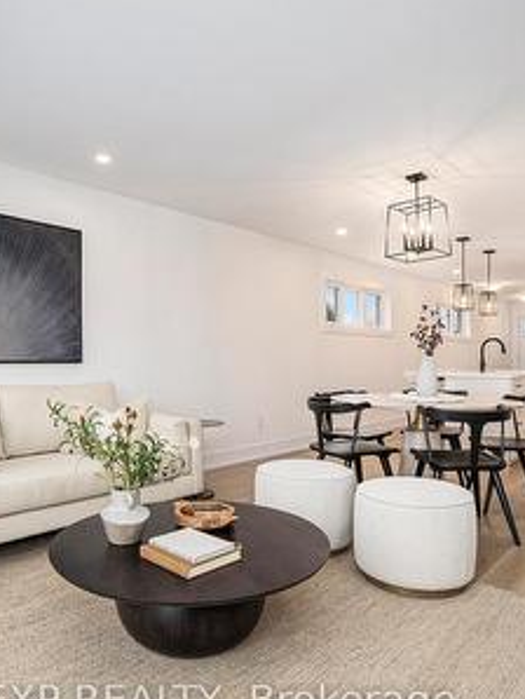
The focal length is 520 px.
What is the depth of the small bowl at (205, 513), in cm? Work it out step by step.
Opposite edges: (174, 515), (236, 516)
Physical span ≈ 25.3 cm
Span in pixels = √((236 - 174)² + (516 - 515)²) = 62 px
Depth = focal length × physical span / span in pixels = 520 × 25.3 / 62 = 212.2 cm
